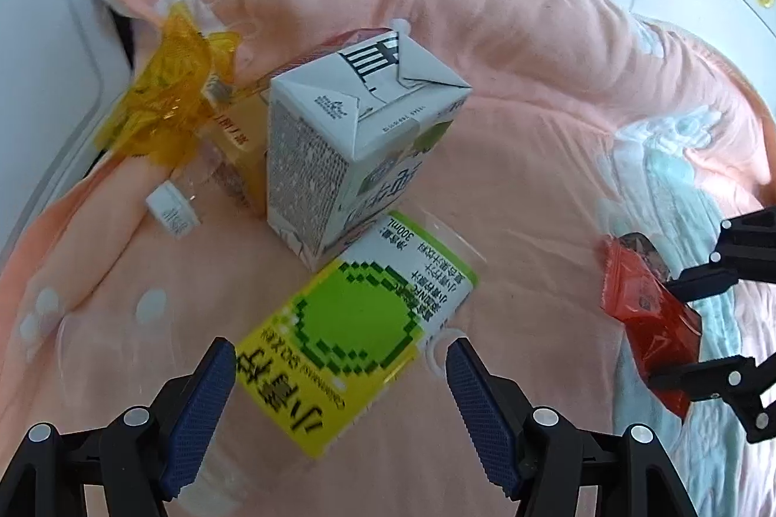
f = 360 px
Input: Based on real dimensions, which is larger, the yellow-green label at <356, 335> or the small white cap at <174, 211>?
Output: the yellow-green label
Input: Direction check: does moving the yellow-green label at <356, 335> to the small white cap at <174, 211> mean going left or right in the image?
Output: left
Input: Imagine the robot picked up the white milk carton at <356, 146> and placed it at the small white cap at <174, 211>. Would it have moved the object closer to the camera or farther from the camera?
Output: farther
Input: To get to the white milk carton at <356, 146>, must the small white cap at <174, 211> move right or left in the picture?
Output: right
